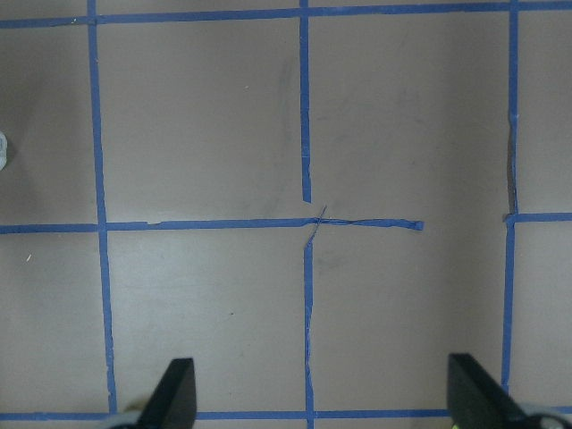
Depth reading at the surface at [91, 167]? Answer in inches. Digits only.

19.2

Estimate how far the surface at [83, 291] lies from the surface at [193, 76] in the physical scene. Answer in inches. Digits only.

11.4

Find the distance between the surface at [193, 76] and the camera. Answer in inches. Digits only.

18.8

